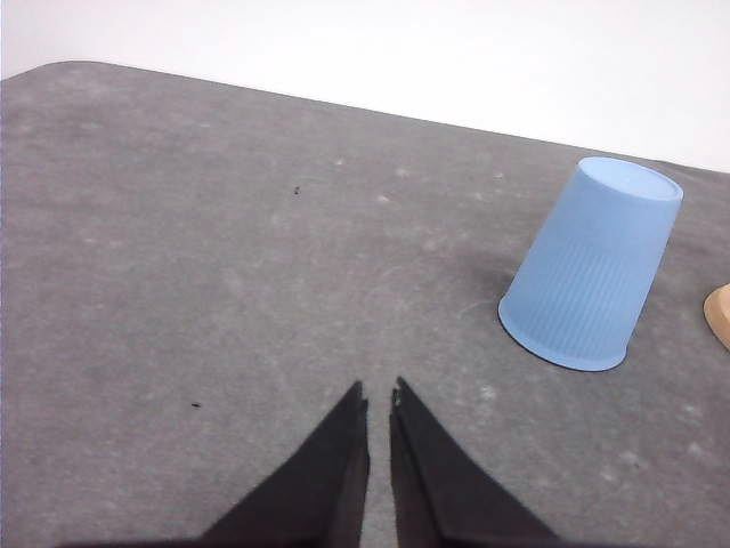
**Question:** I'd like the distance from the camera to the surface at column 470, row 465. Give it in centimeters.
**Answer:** Its depth is about 8.7 cm.

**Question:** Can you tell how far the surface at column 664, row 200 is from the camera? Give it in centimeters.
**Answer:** Around 27.1 cm.

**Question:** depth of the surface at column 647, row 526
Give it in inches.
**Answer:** Looks like 9.2 in.

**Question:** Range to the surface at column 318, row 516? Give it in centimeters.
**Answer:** About 7.3 cm.

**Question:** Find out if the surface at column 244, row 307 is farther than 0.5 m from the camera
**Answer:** No

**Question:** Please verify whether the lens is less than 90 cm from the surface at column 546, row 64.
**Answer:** Yes

